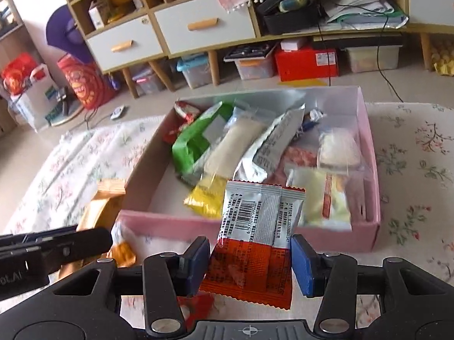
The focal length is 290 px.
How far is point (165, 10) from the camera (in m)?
0.908
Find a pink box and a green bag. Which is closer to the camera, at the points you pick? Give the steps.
Pink box: at (144, 215), depth ~ 25.4 cm
Green bag: at (196, 139), depth ~ 31.0 cm
Depths: 25.4 < 31.0
Answer: pink box
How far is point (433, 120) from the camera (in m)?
0.312
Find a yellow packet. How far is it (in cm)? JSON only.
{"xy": [101, 212], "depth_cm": 17.6}
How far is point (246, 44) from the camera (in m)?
1.046
